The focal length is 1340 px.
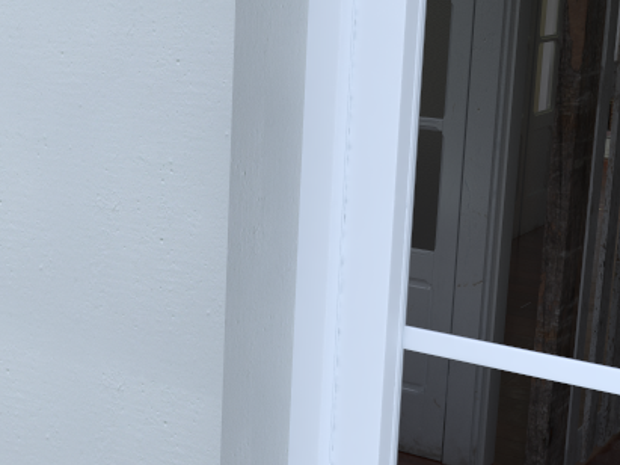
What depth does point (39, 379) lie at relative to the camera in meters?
1.69

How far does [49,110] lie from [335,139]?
0.48 m

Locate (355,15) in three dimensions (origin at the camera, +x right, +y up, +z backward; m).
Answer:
(0.04, 0.20, -1.25)

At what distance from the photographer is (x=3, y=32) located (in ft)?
5.32

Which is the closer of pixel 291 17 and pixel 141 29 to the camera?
pixel 291 17

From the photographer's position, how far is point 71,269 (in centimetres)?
163

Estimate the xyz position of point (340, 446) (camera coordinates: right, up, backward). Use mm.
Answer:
(29, -211, -1337)

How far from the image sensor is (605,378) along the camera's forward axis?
4.00 feet

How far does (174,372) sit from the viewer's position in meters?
1.58

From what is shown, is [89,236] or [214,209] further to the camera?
[89,236]

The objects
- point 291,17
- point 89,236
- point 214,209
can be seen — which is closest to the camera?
point 291,17

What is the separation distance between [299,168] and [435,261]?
3.34 m

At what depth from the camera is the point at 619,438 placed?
505cm

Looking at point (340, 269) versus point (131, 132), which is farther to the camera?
point (131, 132)

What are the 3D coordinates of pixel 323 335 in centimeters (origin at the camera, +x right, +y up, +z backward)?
(1, -10, -131)

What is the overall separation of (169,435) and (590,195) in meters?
2.99

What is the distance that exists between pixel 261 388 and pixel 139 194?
370 mm

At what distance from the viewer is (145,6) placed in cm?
151

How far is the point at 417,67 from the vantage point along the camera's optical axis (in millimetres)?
1247

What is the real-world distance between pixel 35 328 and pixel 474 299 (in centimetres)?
300

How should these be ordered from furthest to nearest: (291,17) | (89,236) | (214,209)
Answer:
1. (89,236)
2. (214,209)
3. (291,17)

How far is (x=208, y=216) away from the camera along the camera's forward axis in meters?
1.52

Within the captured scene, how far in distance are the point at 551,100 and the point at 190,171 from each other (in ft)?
23.7
